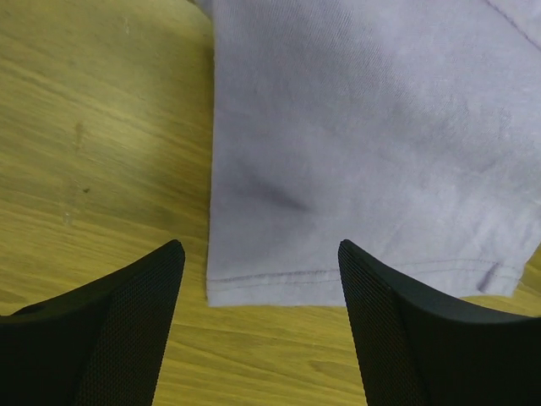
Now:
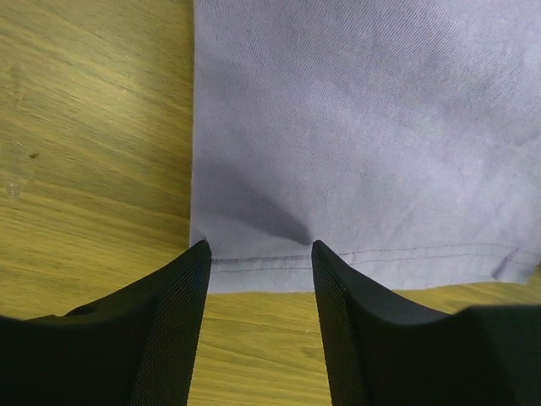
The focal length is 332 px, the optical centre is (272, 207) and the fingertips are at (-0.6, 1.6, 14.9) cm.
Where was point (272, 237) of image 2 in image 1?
[279, 255]
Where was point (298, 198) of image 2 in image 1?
[300, 221]
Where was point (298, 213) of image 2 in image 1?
[301, 234]
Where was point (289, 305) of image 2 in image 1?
[296, 319]
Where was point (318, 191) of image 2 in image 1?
[316, 215]
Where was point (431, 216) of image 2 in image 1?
[416, 235]
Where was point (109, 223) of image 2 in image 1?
[141, 245]
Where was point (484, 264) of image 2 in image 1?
[470, 278]
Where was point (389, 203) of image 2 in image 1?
[378, 224]
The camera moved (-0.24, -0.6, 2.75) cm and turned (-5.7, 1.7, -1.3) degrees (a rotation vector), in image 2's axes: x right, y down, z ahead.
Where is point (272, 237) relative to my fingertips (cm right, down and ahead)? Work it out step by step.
Same point in image 1: (279, 255)
Lens distortion: small
Without the rotation = (279, 255) rotated by (5.7, -1.7, 1.3) degrees = (268, 222)
Parallax in y = 222 - 237 = -15 px
Pixels from centre = 222 - 207 = 15 px
Depth = (focal length * move down - pixels from centre * move ahead) / parallax = (332 * (-0.6) - 15 * 2.75) / (-15) = (-199.2 - 41.25) / (-15) = -240.45 / (-15) = 16.0 cm
Right of the camera = (x - centre x) * depth / focal length = (272 - 272) * 16.0 / 332 = 0.0 cm
Down from the camera = (y - centre y) * depth / focal length = (237 - 207) * 16.0 / 332 = 1.4 cm
Offset = (right, down, depth) - fingertips = (0.0, 1.4, 16.0) - (-0.6, 1.6, 14.9) = (0.6, -0.2, 1.1) cm
Between the fingers? maybe
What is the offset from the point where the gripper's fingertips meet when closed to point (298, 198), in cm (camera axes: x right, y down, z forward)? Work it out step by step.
Same point in image 1: (300, 221)
Lens distortion: small
Without the rotation = (300, 221) rotated by (5.7, -1.7, 1.3) degrees = (290, 188)
Parallax in y = 188 - 198 = -10 px
Pixels from centre = 188 - 207 = -19 px
Depth = (focal length * move down - pixels from centre * move ahead) / parallax = (332 * (-0.6) - (-19) * 2.75) / (-10) = (-199.2 - (-52.25)) / (-10) = -146.95 / (-10) = 14.7 cm
Right of the camera = (x - centre x) * depth / focal length = (298 - 272) * 14.7 / 332 = 1.2 cm
Down from the camera = (y - centre y) * depth / focal length = (198 - 207) * 14.7 / 332 = -0.4 cm
Offset = (right, down, depth) - fingertips = (1.2, -0.4, 14.7) - (-0.6, 1.6, 14.9) = (1.8, -2.0, -0.2) cm
Between the fingers? maybe
